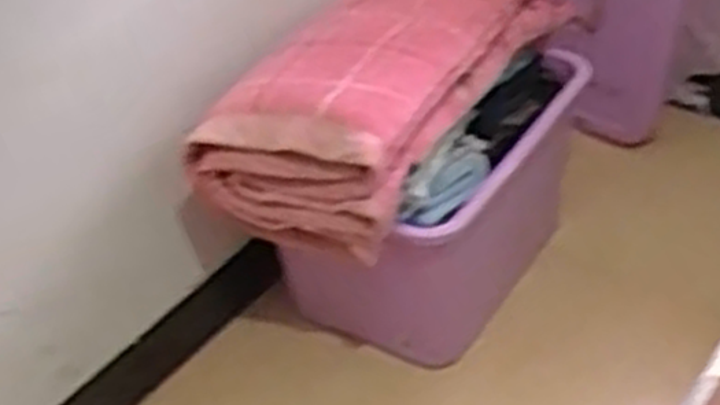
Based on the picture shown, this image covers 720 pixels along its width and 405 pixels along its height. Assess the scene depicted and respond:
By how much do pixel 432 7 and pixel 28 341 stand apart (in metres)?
0.722

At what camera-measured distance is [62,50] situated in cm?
143.6

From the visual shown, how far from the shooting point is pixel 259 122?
4.591ft

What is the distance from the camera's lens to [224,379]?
1723mm

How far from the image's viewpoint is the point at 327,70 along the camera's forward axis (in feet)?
4.655

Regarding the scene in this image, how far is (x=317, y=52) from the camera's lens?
4.812ft

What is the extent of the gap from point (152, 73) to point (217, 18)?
12.0cm

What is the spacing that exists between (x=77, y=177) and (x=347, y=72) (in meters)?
0.396

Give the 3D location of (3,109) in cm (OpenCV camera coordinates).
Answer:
(-44.0, -11.5, 137.8)

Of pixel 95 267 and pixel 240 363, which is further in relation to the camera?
pixel 240 363

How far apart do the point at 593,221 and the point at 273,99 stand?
761 mm

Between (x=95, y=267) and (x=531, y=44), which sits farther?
(x=531, y=44)

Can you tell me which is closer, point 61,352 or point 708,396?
point 708,396

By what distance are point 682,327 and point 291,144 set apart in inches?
29.05

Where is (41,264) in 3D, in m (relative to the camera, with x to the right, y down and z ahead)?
(-0.423, 0.082, 1.478)

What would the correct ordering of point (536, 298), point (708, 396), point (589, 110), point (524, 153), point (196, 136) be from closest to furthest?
point (708, 396) < point (196, 136) < point (524, 153) < point (536, 298) < point (589, 110)

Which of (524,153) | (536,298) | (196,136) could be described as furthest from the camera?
(536,298)

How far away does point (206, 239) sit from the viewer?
166.3 centimetres

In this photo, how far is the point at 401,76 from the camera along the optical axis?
1408 mm

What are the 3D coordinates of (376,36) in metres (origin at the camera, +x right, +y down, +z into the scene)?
(0.023, -0.227, 1.501)

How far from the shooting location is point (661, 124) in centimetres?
213.3

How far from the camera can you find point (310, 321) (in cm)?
190.4

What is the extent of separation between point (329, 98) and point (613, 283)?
703mm
